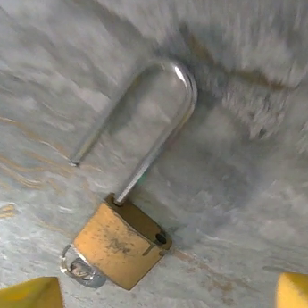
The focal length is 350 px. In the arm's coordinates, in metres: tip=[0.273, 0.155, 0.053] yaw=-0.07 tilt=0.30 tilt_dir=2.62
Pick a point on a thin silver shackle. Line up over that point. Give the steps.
Thin silver shackle: at (158, 111)
Spot straight below the gripper: (197, 223)
Offset right in the picture ≈ -0.013 m
Offset up in the picture ≈ 0.041 m
Picture right, in the arm's axes = (cos(yaw), sin(yaw)) = (cos(-0.07), sin(-0.07)) = (0.998, -0.070)
Picture up, in the arm's axes = (-sin(yaw), cos(yaw)) = (0.070, 0.998)
Move = offset right × picture right + offset up × picture up = -0.013 × (0.998, -0.070) + 0.041 × (0.070, 0.998) = (-0.010, 0.042) m
Target = tip + move = (0.273, 0.155) + (-0.010, 0.042) = (0.263, 0.197) m
Length of the move = √((-0.010)² + 0.042²) = 0.043 m
Lined up before the move (within 0.02 m)? 0.043 ≥ 0.02, so no
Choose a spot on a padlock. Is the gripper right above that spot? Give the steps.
Padlock: at (120, 245)
Spot straight below the gripper: (197, 223)
Offset right in the picture ≈ -0.026 m
Offset up in the picture ≈ -0.006 m
Picture right, in the arm's axes = (cos(yaw), sin(yaw)) = (cos(-0.07), sin(-0.07)) = (0.998, -0.070)
Picture up, in the arm's axes = (-sin(yaw), cos(yaw)) = (0.070, 0.998)
Move = offset right × picture right + offset up × picture up = -0.026 × (0.998, -0.070) + (-0.006) × (0.070, 0.998) = (-0.026, -0.004) m
Target = tip + move = (0.273, 0.155) + (-0.026, -0.004) = (0.247, 0.151) m
Length of the move = √((-0.026)² + (-0.004)²) = 0.026 m
Lined up (within 0.02 m)? 0.026 ≥ 0.02, so no
